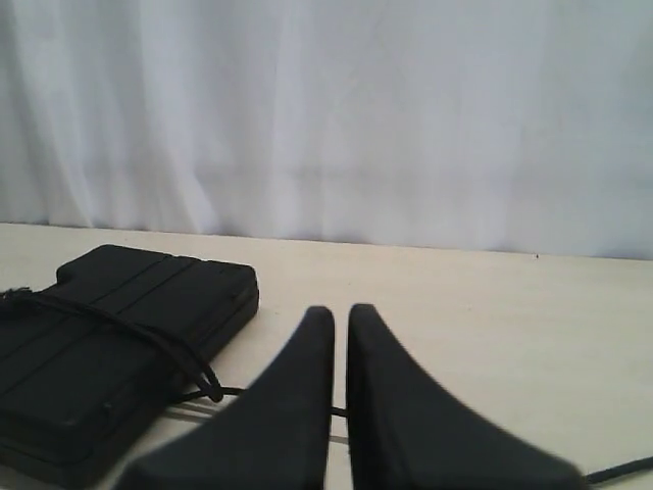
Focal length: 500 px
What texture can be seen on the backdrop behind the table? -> It has soft vertical folds running down it.
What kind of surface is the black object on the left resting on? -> It is resting on a flat, pale beige surface that looks like a tabletop.
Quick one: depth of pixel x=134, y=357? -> 403 millimetres
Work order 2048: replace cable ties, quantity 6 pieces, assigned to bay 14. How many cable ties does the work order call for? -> The work order calls for 6 pieces.
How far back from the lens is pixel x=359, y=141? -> 709 millimetres
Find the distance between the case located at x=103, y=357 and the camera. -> 402 millimetres
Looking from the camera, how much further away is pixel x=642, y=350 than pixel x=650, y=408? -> 78 millimetres
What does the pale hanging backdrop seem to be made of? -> Fabric, like a curtain
